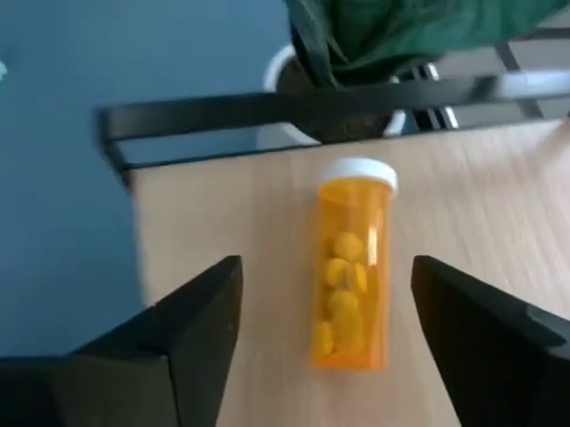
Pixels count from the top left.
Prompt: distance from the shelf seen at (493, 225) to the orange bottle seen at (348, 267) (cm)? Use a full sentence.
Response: The estimated distance from the orange bottle seen at (348, 267) to the shelf seen at (493, 225) is 6.8cm.

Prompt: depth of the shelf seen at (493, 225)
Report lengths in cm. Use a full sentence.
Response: The shelf seen at (493, 225) appears at a camera distance of 14.6cm.

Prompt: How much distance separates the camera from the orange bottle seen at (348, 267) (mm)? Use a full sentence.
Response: The orange bottle seen at (348, 267) has a depth from the camera of 118mm.

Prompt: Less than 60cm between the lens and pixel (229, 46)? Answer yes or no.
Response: Yes

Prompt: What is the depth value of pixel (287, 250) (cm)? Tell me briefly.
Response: The camera is separated from pixel (287, 250) by 13.0cm.

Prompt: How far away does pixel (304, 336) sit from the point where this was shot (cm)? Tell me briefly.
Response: The camera sees pixel (304, 336) at a depth of 12.1cm.

